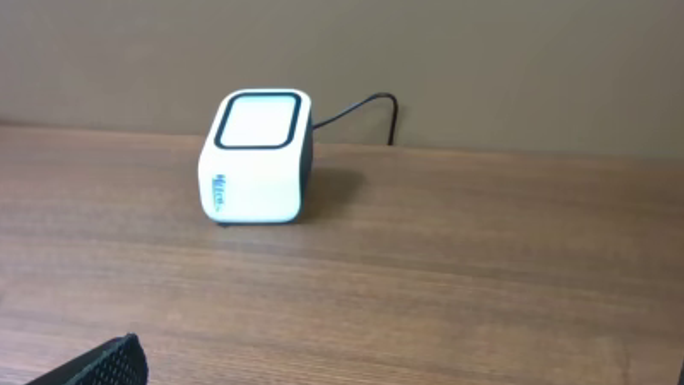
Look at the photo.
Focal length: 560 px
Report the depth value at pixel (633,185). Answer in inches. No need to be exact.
21 in from the camera.
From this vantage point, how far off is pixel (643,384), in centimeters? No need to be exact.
Maybe 31 cm.
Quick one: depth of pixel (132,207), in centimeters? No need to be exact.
Its depth is about 56 cm.
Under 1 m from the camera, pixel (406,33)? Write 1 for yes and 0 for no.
1
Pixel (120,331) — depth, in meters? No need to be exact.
It's 0.40 m away.
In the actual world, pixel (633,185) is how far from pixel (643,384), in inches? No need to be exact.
I get 11 in.
